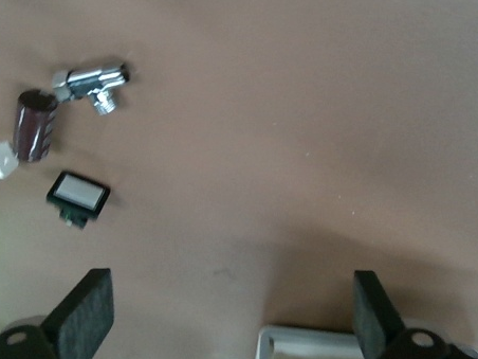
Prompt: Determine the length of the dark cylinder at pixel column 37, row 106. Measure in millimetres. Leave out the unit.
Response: 64

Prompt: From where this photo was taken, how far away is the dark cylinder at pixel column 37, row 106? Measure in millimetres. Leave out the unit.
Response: 332

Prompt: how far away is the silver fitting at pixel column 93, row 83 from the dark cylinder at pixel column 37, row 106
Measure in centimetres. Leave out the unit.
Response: 5.6

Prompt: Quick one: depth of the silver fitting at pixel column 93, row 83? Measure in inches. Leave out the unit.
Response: 12.5

